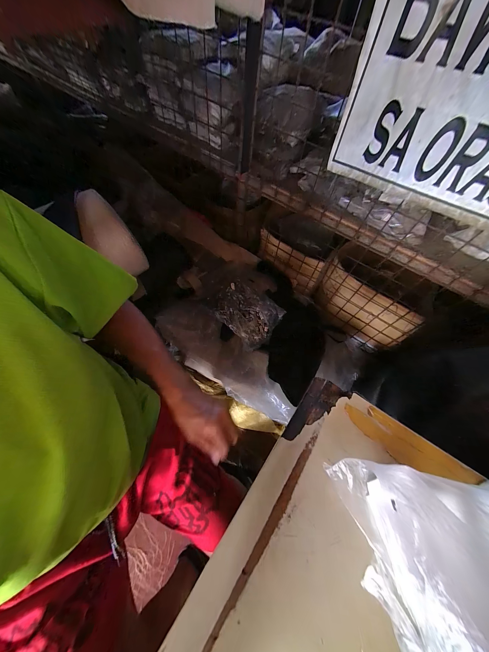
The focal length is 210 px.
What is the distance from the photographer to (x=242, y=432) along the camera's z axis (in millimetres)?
943

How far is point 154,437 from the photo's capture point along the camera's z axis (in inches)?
16.51

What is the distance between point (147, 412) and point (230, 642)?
0.297 metres

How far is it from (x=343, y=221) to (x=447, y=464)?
59.0 centimetres

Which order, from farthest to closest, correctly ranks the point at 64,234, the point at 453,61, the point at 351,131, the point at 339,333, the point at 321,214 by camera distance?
the point at 339,333, the point at 321,214, the point at 351,131, the point at 453,61, the point at 64,234

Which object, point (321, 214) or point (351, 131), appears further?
point (321, 214)

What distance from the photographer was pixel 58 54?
0.859 meters

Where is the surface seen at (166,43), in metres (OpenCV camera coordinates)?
(-0.253, -0.912, 0.683)

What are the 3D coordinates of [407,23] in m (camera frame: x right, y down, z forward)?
(0.253, -0.471, 0.328)

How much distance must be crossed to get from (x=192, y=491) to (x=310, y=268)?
2.483 ft

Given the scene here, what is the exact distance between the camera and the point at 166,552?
780 mm

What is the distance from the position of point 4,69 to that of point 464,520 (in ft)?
8.102

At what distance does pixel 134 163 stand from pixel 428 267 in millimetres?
1313

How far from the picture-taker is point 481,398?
1.326ft

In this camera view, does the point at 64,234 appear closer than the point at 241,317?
Yes

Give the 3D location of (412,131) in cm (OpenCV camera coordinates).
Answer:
(32.2, -37.1, 40.4)

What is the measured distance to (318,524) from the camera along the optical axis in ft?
0.837

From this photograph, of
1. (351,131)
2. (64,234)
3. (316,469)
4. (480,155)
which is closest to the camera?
(64,234)

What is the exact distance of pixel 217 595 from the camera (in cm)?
23.2

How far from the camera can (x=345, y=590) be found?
0.232m

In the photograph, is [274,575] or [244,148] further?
[244,148]

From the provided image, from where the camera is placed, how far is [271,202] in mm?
841

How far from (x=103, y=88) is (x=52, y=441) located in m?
1.307
